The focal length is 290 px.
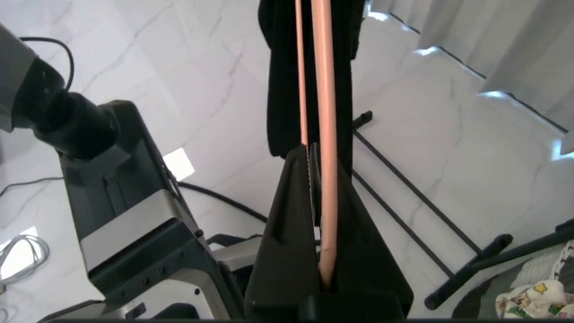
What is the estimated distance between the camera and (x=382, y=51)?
1.562 meters

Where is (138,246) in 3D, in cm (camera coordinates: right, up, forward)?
(-20.0, -11.6, 39.3)

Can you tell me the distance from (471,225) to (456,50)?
0.871 m

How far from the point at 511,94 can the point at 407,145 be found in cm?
55.1

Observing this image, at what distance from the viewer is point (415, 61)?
150.8 cm

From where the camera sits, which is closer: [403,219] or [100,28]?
[403,219]

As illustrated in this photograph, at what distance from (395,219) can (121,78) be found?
1.560m

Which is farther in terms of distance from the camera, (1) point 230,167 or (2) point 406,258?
(1) point 230,167

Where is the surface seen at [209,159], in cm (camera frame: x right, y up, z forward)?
(-34.3, 0.8, 130.8)

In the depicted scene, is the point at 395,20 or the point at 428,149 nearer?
the point at 428,149

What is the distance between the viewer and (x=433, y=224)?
1112 mm

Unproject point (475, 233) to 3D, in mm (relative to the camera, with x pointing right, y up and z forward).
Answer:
(714, -274, 1083)

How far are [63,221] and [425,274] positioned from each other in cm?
144.5

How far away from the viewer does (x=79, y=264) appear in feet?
3.620

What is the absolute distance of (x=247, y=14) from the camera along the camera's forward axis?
178.9cm

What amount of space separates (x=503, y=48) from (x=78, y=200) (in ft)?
5.051

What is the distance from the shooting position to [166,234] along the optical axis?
15.64 inches

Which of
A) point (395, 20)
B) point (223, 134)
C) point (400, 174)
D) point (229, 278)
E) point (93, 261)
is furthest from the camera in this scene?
point (395, 20)

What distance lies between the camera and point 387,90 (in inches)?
56.74

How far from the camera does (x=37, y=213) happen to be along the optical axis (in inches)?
48.33

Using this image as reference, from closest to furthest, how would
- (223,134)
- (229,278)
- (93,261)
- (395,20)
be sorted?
(93,261), (229,278), (223,134), (395,20)

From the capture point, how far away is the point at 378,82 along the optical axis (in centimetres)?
147.0

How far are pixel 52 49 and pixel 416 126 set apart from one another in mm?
2073
